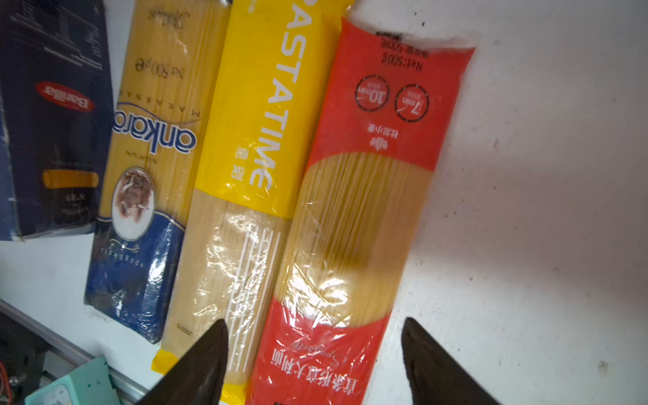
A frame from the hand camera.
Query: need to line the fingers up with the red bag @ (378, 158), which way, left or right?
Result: right
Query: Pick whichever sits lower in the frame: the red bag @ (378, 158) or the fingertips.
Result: the fingertips
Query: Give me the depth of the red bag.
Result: about 0.150m
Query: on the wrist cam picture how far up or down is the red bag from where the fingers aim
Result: 0.045m up
